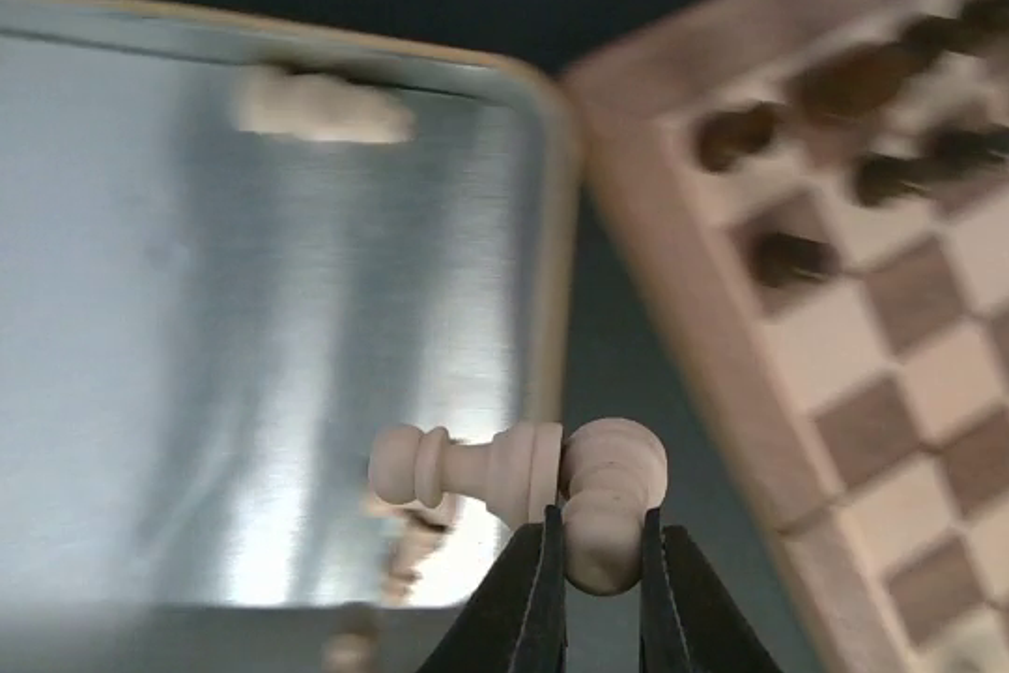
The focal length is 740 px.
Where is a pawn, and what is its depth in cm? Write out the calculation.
Position in the image: (781, 257)
Endpoints: (793, 236), (793, 283)
Size in the image = 283 - 236 = 47 px
Actual size ~ 1.3 cm
Depth = focal length * actual size / size in the image = 740 * 1.3 / 47 = 20.5 cm
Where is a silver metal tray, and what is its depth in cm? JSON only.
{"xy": [230, 301], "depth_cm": 19.9}
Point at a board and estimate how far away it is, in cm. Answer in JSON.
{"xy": [953, 419], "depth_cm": 22.0}
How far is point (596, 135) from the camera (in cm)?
19.3
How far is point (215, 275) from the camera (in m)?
0.198
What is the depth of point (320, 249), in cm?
20.2
